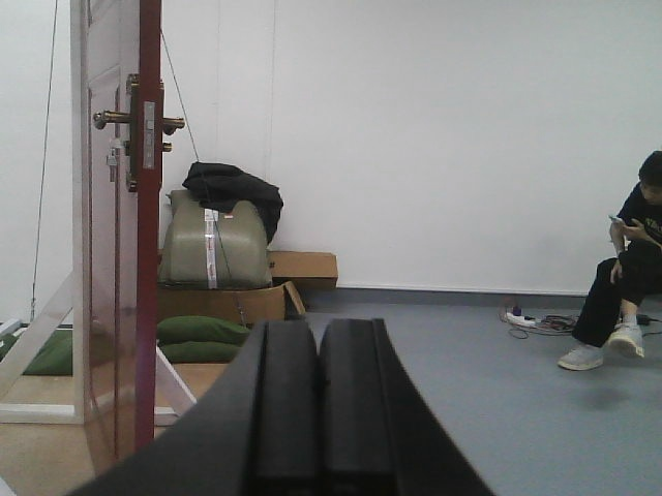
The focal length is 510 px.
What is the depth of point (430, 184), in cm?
338.7
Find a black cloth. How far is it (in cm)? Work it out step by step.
Position in the image: (217, 185)
Opposite edges: (190, 170), (278, 217)
Size in pixels = √((278 - 190)² + (217 - 170)²) = 100 px
Real size ≈ 59.6 cm
Distance = focal length × real size / size in pixels = 510 × 59.6 / 100 = 304.0 cm
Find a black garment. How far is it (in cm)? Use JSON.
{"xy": [639, 281], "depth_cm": 239.8}
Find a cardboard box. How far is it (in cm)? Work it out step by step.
Position in the image: (308, 269)
Opposite edges: (303, 252), (303, 288)
Size in pixels = 288 - 252 = 36 px
Real size ≈ 22.3 cm
Distance = focal length × real size / size in pixels = 510 × 22.3 / 36 = 315.9 cm
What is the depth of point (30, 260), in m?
3.028
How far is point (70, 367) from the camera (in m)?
2.167
